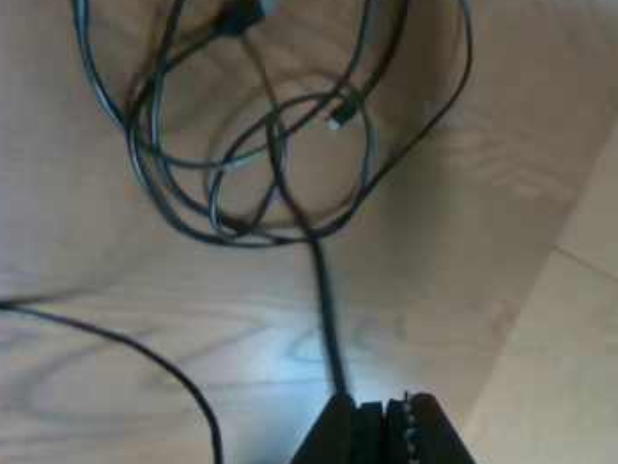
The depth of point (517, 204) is 76.2 centimeters.
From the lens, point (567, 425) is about 90.5 centimeters away.
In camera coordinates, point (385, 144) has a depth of 50.5 centimeters.
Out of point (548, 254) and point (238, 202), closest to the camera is point (238, 202).
